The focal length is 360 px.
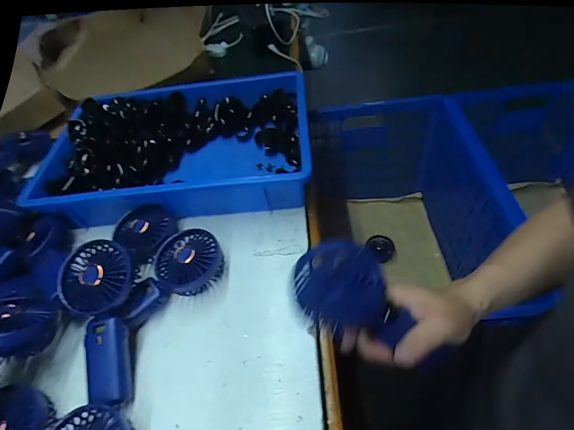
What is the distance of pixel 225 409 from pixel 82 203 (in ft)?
1.180

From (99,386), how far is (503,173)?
5.113ft

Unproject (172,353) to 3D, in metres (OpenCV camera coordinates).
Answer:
(-0.136, 0.164, 0.421)

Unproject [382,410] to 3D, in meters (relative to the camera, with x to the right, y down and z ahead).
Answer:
(0.131, 0.269, 0.491)

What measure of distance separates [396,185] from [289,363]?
1117 mm

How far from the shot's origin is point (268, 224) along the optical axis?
538mm

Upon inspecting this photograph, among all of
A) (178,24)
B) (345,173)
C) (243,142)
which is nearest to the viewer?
(243,142)

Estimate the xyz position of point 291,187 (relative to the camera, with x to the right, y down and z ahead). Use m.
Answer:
(0.006, -0.039, 0.506)

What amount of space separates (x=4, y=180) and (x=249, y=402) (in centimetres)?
61.4

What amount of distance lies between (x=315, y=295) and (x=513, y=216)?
1.247 meters

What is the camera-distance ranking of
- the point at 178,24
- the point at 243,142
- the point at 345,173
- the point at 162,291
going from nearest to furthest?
the point at 162,291 < the point at 243,142 < the point at 178,24 < the point at 345,173

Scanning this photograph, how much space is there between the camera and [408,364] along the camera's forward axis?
349mm

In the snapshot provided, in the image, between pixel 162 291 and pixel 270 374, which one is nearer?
pixel 270 374

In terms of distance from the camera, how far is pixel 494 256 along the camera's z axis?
1.365ft

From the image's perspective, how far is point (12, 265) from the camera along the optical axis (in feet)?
1.590

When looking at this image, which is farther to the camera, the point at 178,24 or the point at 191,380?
the point at 178,24

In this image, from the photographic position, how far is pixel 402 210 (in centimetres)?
139.4

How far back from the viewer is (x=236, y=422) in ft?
1.211

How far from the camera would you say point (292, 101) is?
0.700 m

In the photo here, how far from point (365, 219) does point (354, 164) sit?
30.0cm

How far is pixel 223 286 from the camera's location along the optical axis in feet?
1.567

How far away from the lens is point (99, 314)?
41.3 centimetres

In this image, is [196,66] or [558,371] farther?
[196,66]
